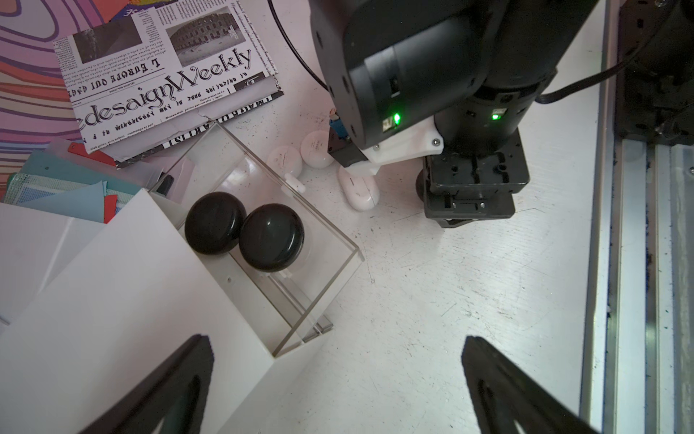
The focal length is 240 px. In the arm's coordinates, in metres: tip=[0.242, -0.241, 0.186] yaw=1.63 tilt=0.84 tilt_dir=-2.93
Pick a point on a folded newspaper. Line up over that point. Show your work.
Folded newspaper: at (165, 75)
Spot straight below the gripper: (376, 324)
Error right in the image ≈ -0.265 m
Error up in the image ≈ 0.292 m
Image right, in the arm's axes = (cos(yaw), sin(yaw)) = (cos(1.63), sin(1.63)) = (-0.059, 0.998)
Image up, in the arm's axes = (-sin(yaw), cos(yaw)) = (-0.998, -0.059)
Move = error right × image right + error up × image up = -0.265 × (-0.059, 0.998) + 0.292 × (-0.998, -0.059) = (-0.276, -0.282) m
Goal = tip + move = (0.242, -0.241) + (-0.276, -0.282) = (-0.034, -0.523) m
Distance to move = √((-0.276)² + (-0.282)²) = 0.395 m
Lined up already (within 0.02 m)? 0.395 ≥ 0.02, so no
